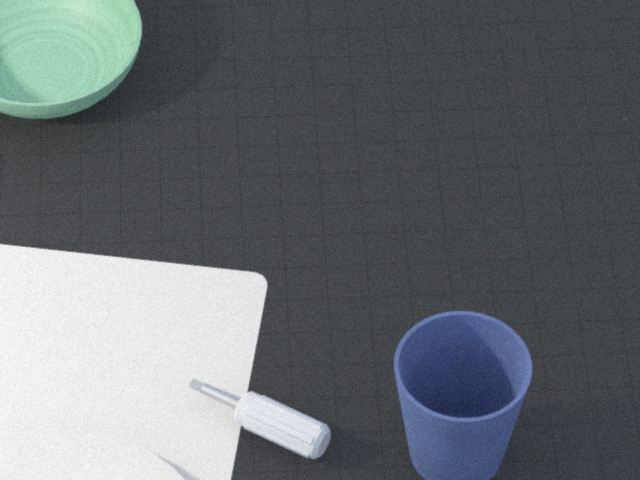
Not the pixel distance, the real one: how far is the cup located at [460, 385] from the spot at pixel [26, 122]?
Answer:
Close to 1.4 ft.
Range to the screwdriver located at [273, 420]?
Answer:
Roughly 6.0 ft.
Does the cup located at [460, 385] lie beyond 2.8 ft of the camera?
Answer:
yes
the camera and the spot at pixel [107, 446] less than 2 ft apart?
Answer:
no
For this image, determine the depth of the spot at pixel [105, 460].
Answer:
Its depth is about 6.0 ft.
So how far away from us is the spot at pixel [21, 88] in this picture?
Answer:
The camera is 6.7 ft from the spot at pixel [21, 88].
